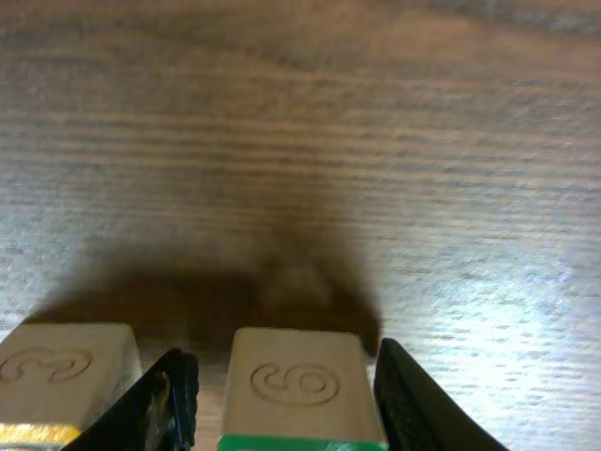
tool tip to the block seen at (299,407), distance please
0.020 m
